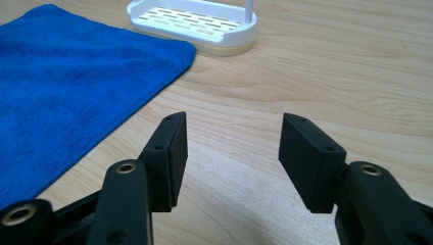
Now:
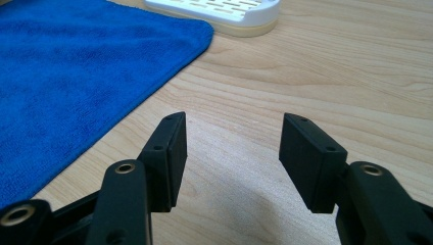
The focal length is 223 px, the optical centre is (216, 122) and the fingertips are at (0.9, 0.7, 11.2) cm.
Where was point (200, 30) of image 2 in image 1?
[183, 50]
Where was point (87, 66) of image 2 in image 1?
[75, 86]
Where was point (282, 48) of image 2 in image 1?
[259, 66]
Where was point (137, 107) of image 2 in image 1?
[121, 125]
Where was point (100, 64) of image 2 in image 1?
[88, 84]
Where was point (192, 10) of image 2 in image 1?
[176, 32]
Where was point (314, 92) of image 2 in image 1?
[285, 108]
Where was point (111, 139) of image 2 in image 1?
[96, 155]
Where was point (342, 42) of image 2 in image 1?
[315, 60]
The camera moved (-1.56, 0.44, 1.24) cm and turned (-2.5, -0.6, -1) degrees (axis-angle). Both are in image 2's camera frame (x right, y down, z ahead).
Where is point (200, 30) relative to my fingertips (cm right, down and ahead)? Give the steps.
Same point in image 1: (183, 50)
Lens distortion: small
Corrected for the turn = (183, 50) rotated by (2.5, 0.6, 1) degrees = (186, 39)
Parallax in x = 186 − 200 = -14 px
Pixels from centre = 186 − 216 = -30 px
Depth = (focal length × move right − pixels from centre × move ahead) / parallax = (223 × (-1.56) − (-30) × 1.24) / (-14) = (-347.88 − (-37.2)) / (-14) = -310.68 / (-14) = 22.2 cm
Right of the camera = (x − centre x) × depth / focal length = (200 − 216) × 22.2 / 223 = -1.6 cm
Down from the camera = (y − centre y) × depth / focal length = (30 − 122) × 22.2 / 223 = -9.2 cm
Offset = (right, down, depth) − fingertips = (-1.6, -9.2, 22.2) − (0.9, 0.7, 11.2) = (-2.5, -9.9, 11.0) cm
Between the fingers? no
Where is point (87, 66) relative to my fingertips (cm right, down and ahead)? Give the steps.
Same point in image 1: (75, 86)
Lens distortion: small
Corrected for the turn = (75, 86) rotated by (2.5, 0.6, 1) degrees = (78, 74)
Parallax in x = 78 − 87 = -9 px, too small to triangulate
Depth ≈ 20.0 cm
Right of the camera = (x − centre x) × depth / focal length = (87 − 216) × 20.0 / 223 = -11.6 cm
Down from the camera = (y − centre y) × depth / focal length = (66 − 122) × 20.0 / 223 = -5.0 cm
Offset = (right, down, depth) − fingertips = (-11.6, -5.0, 20.0) − (0.9, 0.7, 11.2) = (-12.5, -5.7, 8.8) cm
Between the fingers? no
